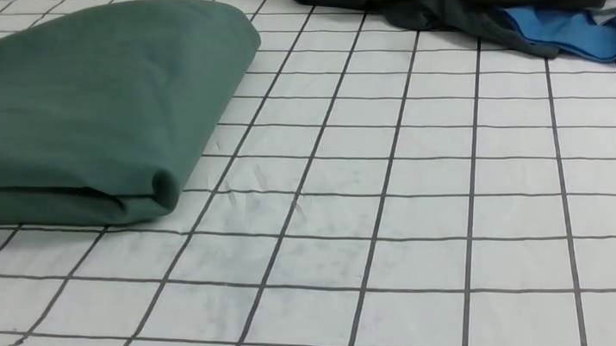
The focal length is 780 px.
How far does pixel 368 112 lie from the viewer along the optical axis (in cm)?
52.3

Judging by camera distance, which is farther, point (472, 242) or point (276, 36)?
point (276, 36)

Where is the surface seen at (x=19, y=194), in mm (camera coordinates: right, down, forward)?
(-150, 12, 424)

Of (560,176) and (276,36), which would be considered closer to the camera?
(560,176)

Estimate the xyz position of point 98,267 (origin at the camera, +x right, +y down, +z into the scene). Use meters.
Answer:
(-0.107, 0.049, 0.408)

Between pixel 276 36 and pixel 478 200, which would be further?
pixel 276 36

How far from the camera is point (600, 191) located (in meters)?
0.413

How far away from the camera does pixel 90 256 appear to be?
16.39 inches

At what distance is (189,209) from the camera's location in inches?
17.68

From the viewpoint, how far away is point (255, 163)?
1.591 ft

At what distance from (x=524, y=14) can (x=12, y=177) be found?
380 mm

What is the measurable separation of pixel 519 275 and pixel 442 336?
55 mm

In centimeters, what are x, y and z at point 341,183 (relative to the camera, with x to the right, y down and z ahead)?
(1.9, 0.6, 45.0)

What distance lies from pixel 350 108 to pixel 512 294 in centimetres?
21.5

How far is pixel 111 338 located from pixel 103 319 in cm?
1.4

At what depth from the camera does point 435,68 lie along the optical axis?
56.9 centimetres

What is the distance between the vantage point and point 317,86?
22.33 inches

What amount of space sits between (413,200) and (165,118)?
5.63 inches

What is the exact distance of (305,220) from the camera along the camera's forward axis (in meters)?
0.424

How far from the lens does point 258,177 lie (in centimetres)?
46.8

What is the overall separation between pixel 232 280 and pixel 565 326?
0.161m
